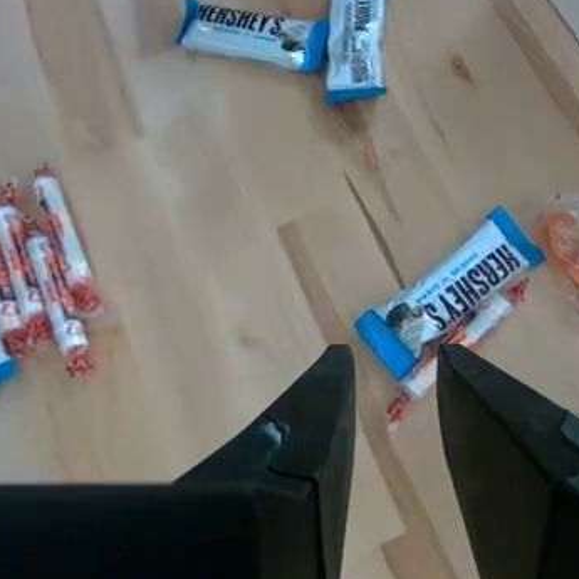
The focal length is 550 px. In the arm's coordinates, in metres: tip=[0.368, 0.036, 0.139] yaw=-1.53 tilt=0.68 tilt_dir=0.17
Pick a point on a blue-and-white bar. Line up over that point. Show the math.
Blue-and-white bar: pixel (452, 292)
Going straight down, the gripper lands at: (413, 421)
Error right in the picture ~ 0.019 m
Error up in the picture ~ 0.057 m
Picture right, in the arm's axes = (cos(yaw), sin(yaw)) = (cos(-1.53), sin(-1.53)) = (0.041, -0.999)
Picture up, in the arm's axes = (-sin(yaw), cos(yaw)) = (0.999, 0.041)
Move = error right * picture right + error up * picture up = 0.019 * (0.041, -0.999) + 0.057 * (0.999, 0.041) = (0.058, -0.017) m
New position = tip + move = (0.368, 0.036) + (0.058, -0.017) = (0.426, 0.019) m
Length of the move = sqrt(0.058**2 + (-0.017)**2) = 0.060 m
Already lined up (within 0.02 m)? 0.060 >= 0.02, so no
